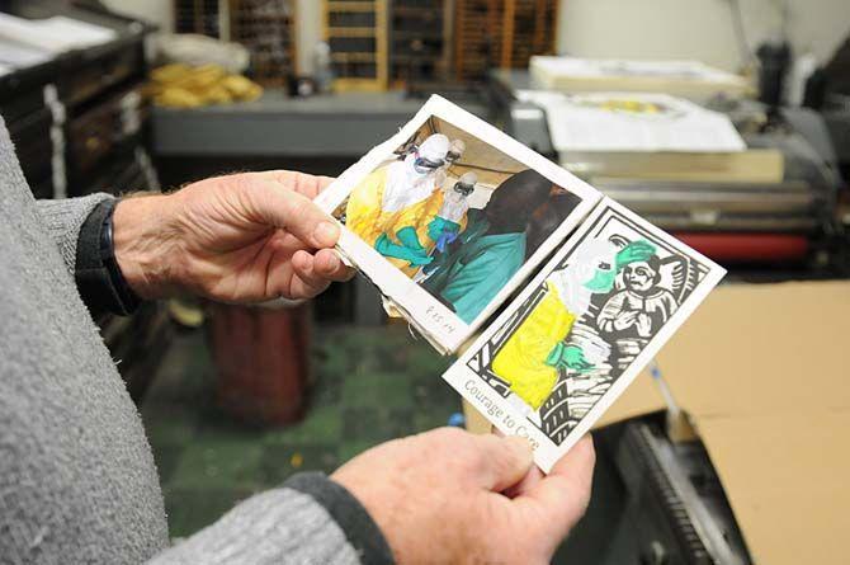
**Question:** Report the depth value at the photograph at 459,213.
**Answer:** ~593 millimeters.

**Question:** With the gripper opened to 200 millimeters, will the photograph at 459,213 fit between the fingers? Answer yes or no.
**Answer:** Yes.

